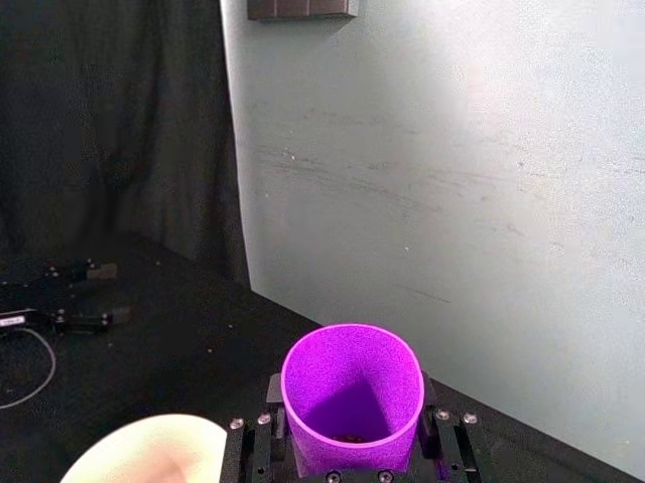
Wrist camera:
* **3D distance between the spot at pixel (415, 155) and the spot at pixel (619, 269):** 385 millimeters
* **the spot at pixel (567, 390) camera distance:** 722 millimeters
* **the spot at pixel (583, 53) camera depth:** 568 millimeters
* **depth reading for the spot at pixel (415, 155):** 765 millimeters
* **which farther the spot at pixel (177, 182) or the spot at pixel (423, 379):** the spot at pixel (177, 182)
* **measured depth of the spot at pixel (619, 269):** 618 millimeters
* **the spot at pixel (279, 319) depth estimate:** 624 millimeters
